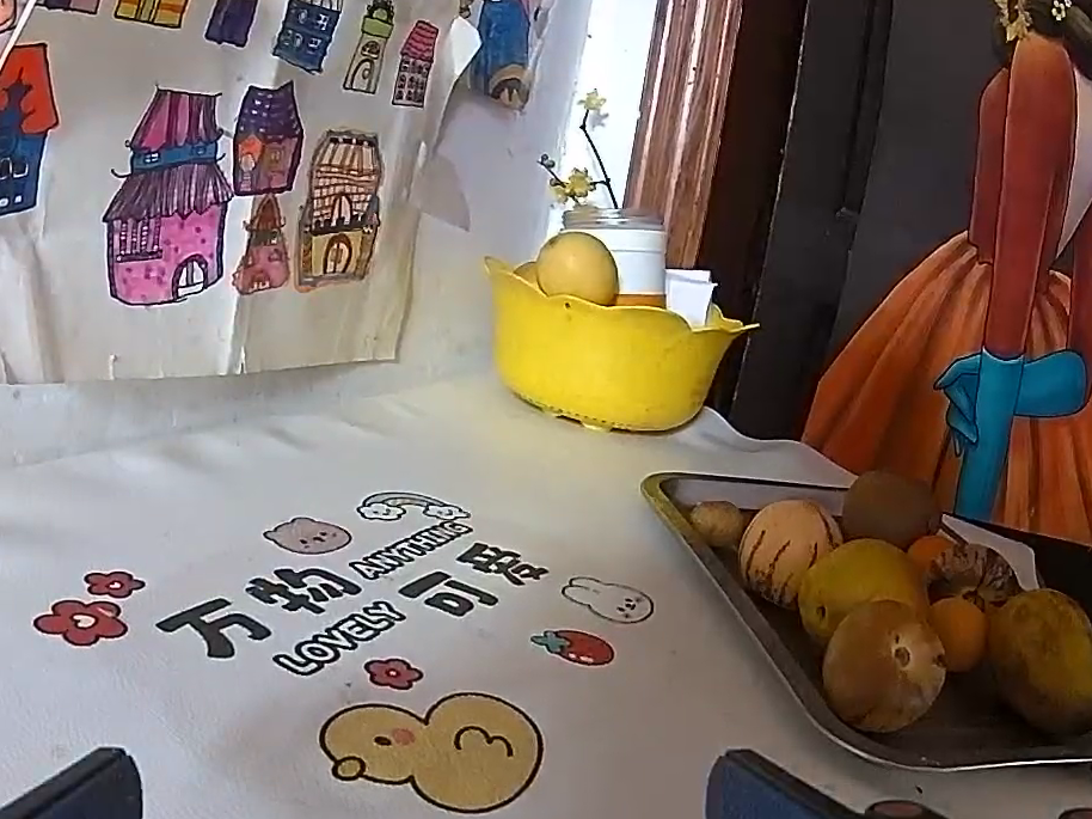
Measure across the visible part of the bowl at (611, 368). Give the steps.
Physical size: about 16.5 cm
Opposite edges: (493, 330), (711, 381)
Size in pixels = sqrt((711 - 493)^2 + (381 - 330)^2) = 224 px
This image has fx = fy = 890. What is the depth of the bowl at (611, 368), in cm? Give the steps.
Depth = focal length * physical size / size in pixels = 890 * 16.5 / 224 = 65.6 cm
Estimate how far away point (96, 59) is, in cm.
33.7
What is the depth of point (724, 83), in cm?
65.9
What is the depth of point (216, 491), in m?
0.409
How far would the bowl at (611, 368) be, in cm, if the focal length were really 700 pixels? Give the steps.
Depth = focal length * physical size / size in pixels = 700 * 16.5 / 224 = 51.6 cm
